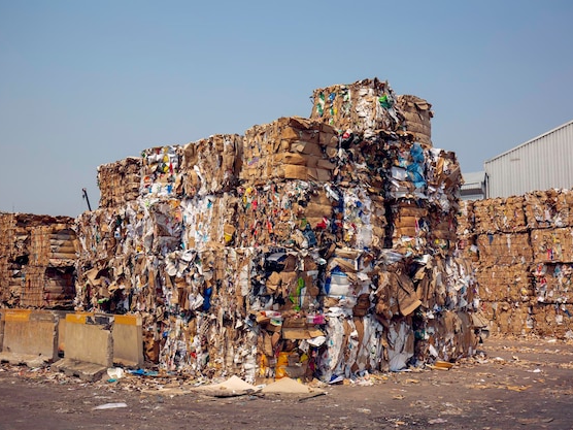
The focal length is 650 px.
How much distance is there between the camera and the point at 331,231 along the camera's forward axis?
9254 millimetres

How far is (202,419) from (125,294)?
491cm

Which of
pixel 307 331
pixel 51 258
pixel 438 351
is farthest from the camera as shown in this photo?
pixel 51 258

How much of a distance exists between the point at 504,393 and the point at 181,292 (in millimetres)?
4826

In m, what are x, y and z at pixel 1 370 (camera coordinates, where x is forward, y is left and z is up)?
(10.95, 4.82, -2.63)

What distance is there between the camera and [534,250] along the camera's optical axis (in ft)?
49.7

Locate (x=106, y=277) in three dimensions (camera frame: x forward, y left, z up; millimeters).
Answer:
(12069, 3357, -1174)

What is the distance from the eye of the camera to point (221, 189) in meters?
9.91

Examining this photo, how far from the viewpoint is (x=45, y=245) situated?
13.8m

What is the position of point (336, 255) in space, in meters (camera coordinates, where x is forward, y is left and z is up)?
(9.18, -0.71, -0.57)

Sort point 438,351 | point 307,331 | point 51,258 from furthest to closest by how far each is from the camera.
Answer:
1. point 51,258
2. point 438,351
3. point 307,331

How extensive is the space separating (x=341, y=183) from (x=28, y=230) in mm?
8747

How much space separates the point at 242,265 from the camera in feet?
29.1

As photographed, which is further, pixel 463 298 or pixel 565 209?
pixel 565 209

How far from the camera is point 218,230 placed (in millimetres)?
9882

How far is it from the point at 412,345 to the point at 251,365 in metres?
2.89

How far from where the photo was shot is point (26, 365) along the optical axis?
441 inches

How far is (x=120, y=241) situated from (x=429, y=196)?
5580 millimetres

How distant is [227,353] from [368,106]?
437 centimetres

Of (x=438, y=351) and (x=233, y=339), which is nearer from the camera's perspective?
(x=233, y=339)

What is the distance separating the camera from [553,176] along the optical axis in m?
22.8

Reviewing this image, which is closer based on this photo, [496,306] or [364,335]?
[364,335]

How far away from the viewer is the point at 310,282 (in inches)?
350
